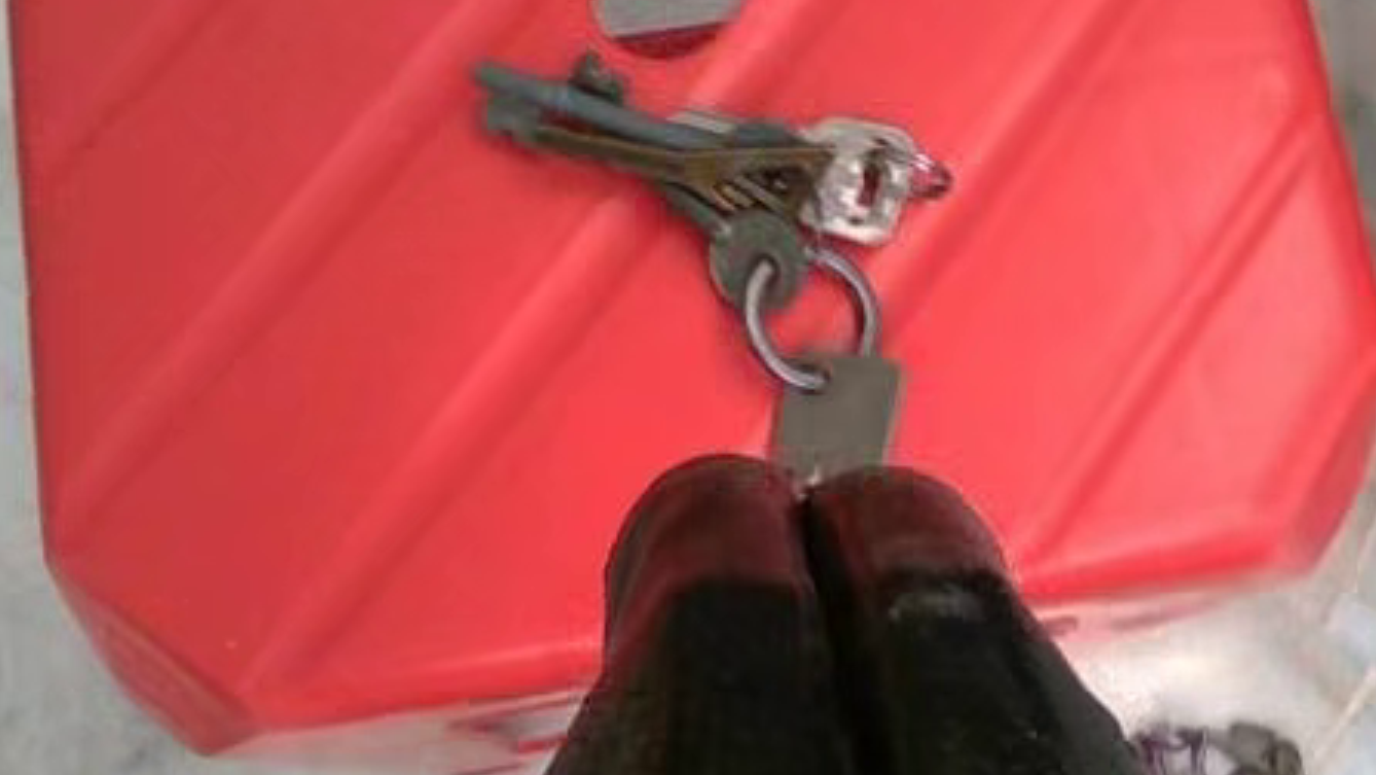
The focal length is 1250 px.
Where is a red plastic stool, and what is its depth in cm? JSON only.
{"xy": [371, 365], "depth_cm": 23.5}
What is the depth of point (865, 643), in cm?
6.8
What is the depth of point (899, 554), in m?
0.074
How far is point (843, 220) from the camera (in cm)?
23.7
